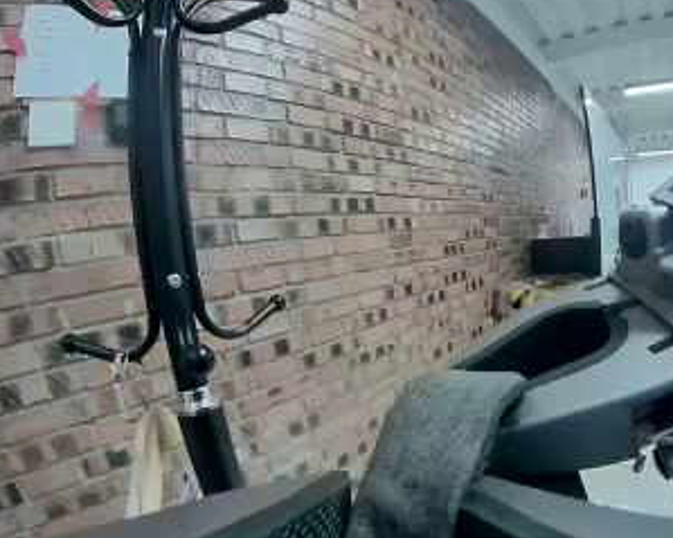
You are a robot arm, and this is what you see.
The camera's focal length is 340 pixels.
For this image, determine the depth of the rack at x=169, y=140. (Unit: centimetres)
It's roughly 31.5 centimetres from the lens.

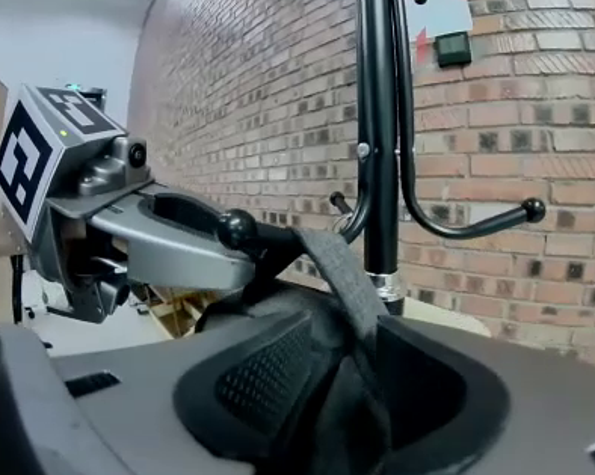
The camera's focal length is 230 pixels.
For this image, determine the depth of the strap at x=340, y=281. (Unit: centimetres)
It's roughly 13.3 centimetres from the lens.

